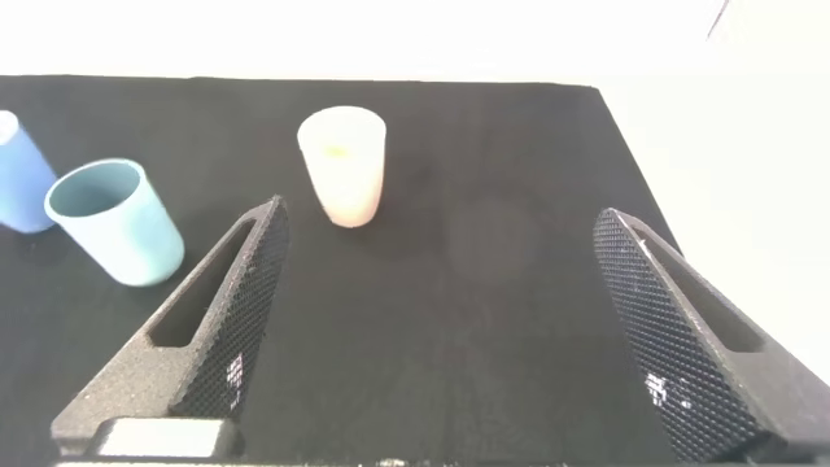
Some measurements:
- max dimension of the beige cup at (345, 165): 12 cm.
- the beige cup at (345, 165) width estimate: 7 cm.
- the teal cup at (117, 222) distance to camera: 33 cm.
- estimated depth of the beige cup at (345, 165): 37 cm.
